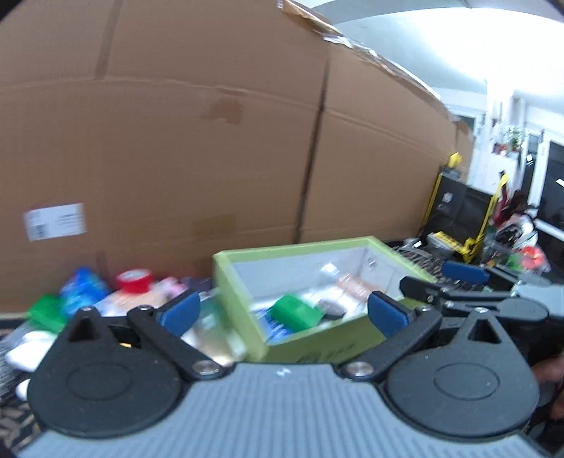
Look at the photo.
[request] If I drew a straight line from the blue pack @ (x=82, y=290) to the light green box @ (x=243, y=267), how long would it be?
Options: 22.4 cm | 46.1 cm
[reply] 22.4 cm
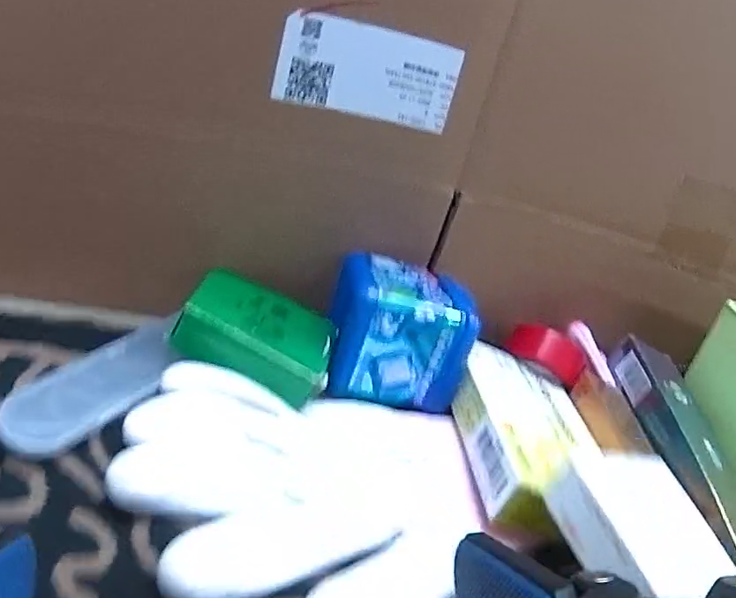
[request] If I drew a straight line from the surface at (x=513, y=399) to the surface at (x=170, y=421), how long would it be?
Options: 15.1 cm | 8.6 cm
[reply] 15.1 cm
